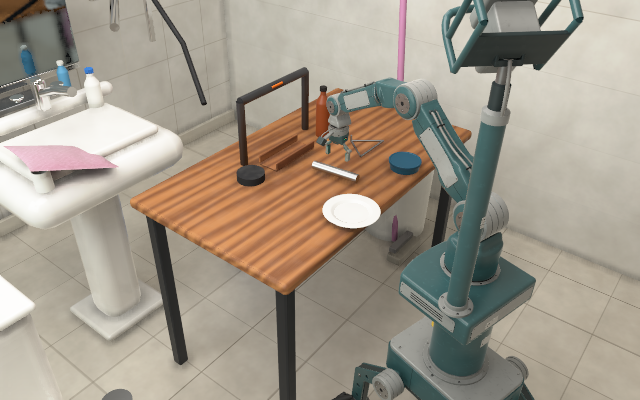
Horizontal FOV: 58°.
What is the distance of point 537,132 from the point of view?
278.8 cm

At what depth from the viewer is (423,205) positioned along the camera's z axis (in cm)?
295.7

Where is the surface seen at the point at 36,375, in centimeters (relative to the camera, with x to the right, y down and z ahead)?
(-76.3, 47.2, 154.0)

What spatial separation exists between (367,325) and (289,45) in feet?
6.044

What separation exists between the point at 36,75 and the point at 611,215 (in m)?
2.789

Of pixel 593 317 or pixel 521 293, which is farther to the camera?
pixel 593 317

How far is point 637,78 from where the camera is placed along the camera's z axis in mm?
2409

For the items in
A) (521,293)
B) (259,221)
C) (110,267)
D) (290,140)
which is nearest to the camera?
(521,293)

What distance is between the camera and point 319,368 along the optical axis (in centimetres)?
234.5

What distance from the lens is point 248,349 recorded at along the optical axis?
2.420 m

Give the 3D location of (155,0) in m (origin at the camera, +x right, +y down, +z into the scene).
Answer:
(-0.732, -0.888, 2.547)

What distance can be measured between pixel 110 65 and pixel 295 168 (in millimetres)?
1670

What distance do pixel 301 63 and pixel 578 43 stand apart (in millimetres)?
1624

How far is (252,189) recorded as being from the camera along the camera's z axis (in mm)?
1982

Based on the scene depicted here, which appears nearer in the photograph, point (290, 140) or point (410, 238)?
point (290, 140)

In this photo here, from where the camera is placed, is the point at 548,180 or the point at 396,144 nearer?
the point at 396,144

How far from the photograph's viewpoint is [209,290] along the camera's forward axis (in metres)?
2.708

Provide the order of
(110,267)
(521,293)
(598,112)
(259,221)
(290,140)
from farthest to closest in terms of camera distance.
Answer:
(598,112)
(110,267)
(290,140)
(259,221)
(521,293)

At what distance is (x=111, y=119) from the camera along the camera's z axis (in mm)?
2213

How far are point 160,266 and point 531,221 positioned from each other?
6.441 feet

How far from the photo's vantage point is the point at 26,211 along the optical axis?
6.086 feet

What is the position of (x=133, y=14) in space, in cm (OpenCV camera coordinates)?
(-104.3, -103.8, 320.1)

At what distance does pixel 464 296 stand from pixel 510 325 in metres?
1.261
